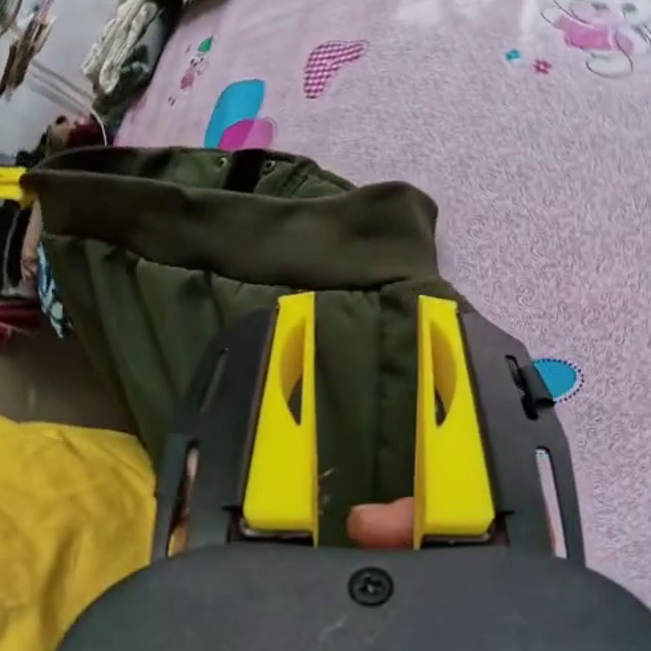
Is pixel (98, 63) or is pixel (352, 20) the farther one from the camera?
Answer: pixel (98, 63)
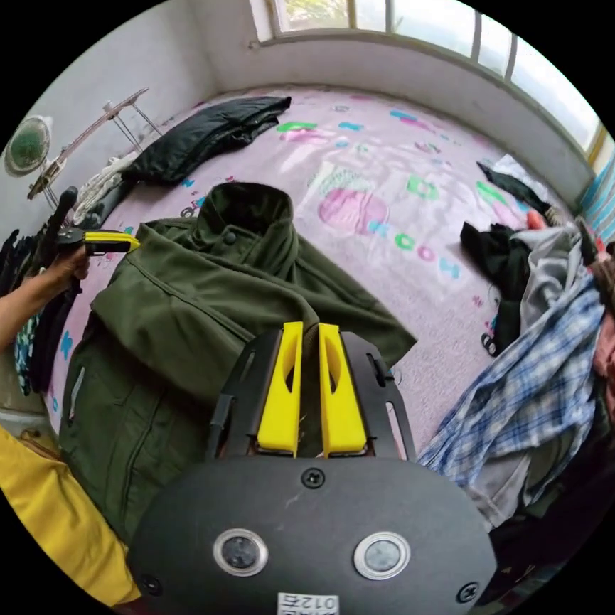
Is pixel (458, 320) or is pixel (289, 155) the farther one from the camera?
Answer: pixel (289, 155)
